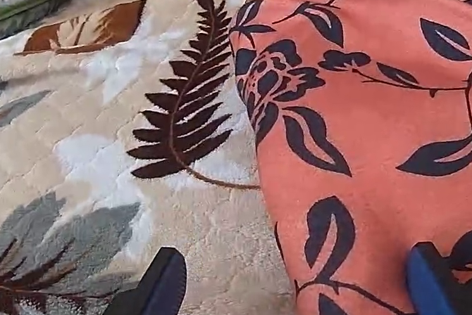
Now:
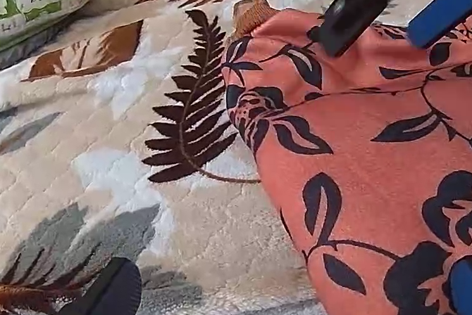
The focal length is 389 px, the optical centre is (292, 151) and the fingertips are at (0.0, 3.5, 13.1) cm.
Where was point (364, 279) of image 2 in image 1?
out of view
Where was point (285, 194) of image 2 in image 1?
[285, 210]
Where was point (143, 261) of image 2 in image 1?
[116, 265]
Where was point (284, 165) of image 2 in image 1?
[290, 174]
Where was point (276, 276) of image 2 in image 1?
[257, 302]
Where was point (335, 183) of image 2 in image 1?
[348, 213]
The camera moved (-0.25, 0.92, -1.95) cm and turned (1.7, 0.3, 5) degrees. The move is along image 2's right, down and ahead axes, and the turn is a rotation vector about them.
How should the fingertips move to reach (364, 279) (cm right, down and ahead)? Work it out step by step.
Match in image 1: out of view, so can't triangulate
Depth ≈ 11.7 cm
Right of the camera ≈ 2.3 cm
Down from the camera ≈ 4.1 cm
Offset = (right, down, depth) − fingertips = (2.3, 4.1, 11.7) − (0.0, 3.5, 13.1) = (2.3, 0.6, -1.4) cm
Between the fingers? maybe
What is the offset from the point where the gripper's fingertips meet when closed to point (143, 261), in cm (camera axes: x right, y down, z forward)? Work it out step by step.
Match in image 1: (116, 265)
Lens distortion: too large to triangulate
Depth ≈ 17.8 cm
Right of the camera ≈ -7.4 cm
Down from the camera ≈ 5.5 cm
Offset = (right, down, depth) − fingertips = (-7.4, 5.5, 17.8) − (0.0, 3.5, 13.1) = (-7.4, 2.0, 4.7) cm
Between the fingers? no
